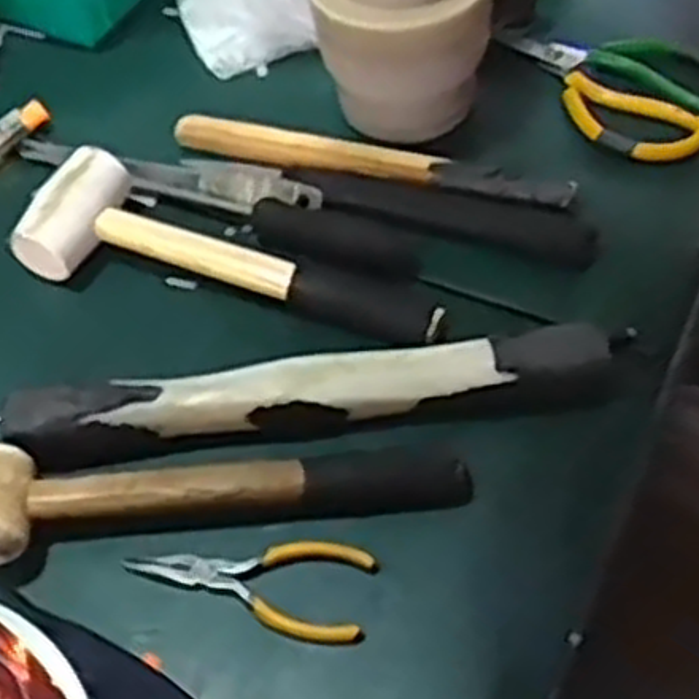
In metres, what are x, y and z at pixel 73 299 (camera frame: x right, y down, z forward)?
(-0.171, -0.031, 0.690)

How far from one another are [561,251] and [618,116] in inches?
5.36

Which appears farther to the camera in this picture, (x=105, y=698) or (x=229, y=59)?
(x=229, y=59)

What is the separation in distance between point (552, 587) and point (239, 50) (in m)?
0.458

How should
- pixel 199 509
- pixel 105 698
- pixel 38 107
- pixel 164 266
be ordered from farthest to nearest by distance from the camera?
pixel 38 107
pixel 164 266
pixel 199 509
pixel 105 698

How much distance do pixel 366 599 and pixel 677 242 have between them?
30.5cm

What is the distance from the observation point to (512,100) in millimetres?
770

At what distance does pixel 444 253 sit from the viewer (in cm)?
68.1

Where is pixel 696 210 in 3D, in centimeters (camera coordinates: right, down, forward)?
(21.3, -8.5, 70.3)

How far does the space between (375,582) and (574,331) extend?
0.556 feet

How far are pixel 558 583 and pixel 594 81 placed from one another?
0.364 m

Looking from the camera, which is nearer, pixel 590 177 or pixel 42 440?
pixel 42 440

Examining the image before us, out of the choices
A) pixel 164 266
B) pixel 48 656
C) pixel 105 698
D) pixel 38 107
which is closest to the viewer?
pixel 48 656

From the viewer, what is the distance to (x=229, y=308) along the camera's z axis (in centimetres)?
67.1

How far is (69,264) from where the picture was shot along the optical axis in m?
0.673

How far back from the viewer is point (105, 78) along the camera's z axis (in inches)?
32.21

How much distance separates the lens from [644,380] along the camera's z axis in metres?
0.611

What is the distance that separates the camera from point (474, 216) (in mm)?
686

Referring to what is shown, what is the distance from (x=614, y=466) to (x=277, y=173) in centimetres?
27.9

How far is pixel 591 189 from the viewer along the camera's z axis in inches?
28.16

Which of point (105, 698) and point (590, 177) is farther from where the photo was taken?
point (590, 177)

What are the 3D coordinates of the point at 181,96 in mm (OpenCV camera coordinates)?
(-119, -179, 796)

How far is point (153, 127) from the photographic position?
77.9cm
